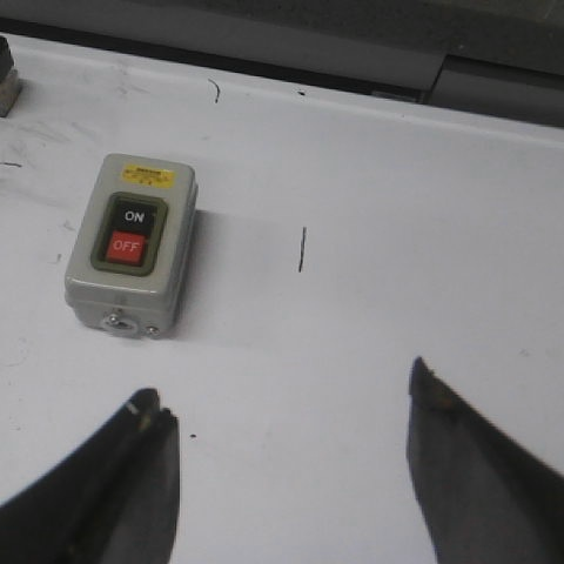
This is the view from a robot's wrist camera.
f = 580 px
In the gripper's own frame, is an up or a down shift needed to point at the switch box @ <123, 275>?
Shift down.

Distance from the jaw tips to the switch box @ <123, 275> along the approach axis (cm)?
Something like 18.8cm.

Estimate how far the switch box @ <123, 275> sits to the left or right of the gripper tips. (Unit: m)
Maybe 0.086m to the left.

